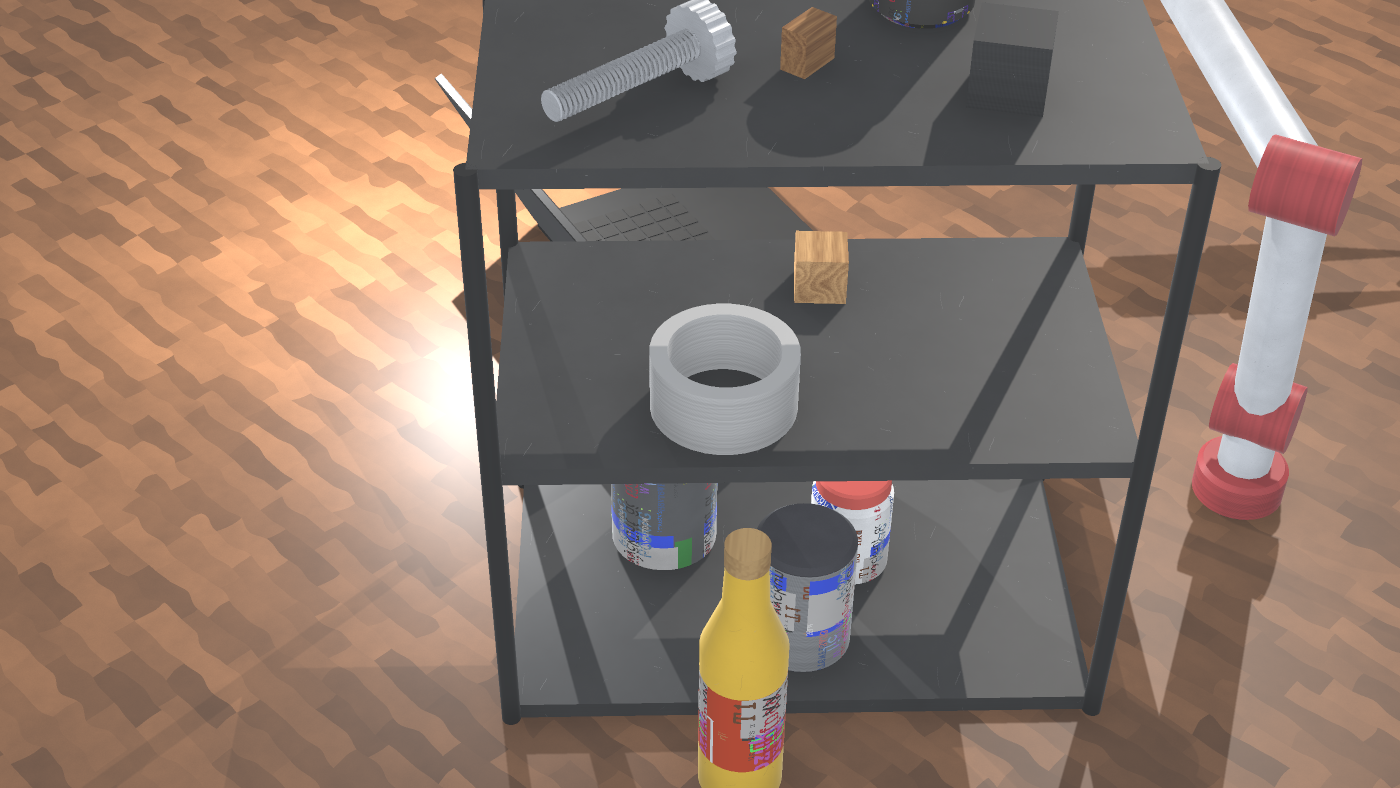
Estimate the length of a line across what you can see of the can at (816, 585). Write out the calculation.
Real span: about 12.3 cm
Endpoints: (802, 503), (831, 664)
Apparent span = sqrt((831 - 802)^2 + (664 - 503)^2) = 164 px
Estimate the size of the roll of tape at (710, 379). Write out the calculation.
Real span: about 9.6 cm
Endpoints: (650, 379), (798, 379)
Apparent span = 798 - 650 = 148 px
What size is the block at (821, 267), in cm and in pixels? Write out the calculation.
Real span: about 5.1 cm
Endpoints: (821, 231), (821, 302)
Apparent span = 302 - 231 = 71 px
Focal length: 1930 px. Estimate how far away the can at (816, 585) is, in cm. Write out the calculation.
Depth = focal length * real span / apparent span = 1930 * 12.3 / 164 = 144.8 cm
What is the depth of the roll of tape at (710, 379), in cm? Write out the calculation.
Depth = focal length * real span / apparent span = 1930 * 9.6 / 148 = 125.2 cm
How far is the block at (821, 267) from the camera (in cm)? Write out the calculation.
Depth = focal length * real span / apparent span = 1930 * 5.1 / 71 = 138.6 cm
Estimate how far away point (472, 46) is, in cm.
213.2
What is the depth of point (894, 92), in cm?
116.3
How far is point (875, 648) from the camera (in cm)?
144.5
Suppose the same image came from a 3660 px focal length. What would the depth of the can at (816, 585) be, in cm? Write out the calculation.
Depth = focal length * real span / apparent span = 3660 * 12.3 / 164 = 274.5 cm
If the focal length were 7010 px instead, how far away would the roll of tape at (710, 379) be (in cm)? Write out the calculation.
Depth = focal length * real span / apparent span = 7010 * 9.6 / 148 = 454.7 cm
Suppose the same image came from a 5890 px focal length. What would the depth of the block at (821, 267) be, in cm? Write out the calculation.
Depth = focal length * real span / apparent span = 5890 * 5.1 / 71 = 423.1 cm
